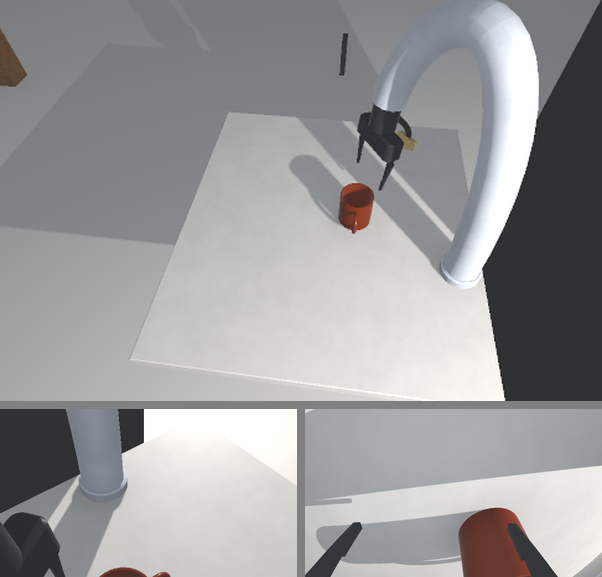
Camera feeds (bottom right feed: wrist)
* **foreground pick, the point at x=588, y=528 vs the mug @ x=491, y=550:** The mug @ x=491, y=550
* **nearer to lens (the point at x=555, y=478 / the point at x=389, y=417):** The point at x=389, y=417
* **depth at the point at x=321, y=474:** 14.0 centimeters
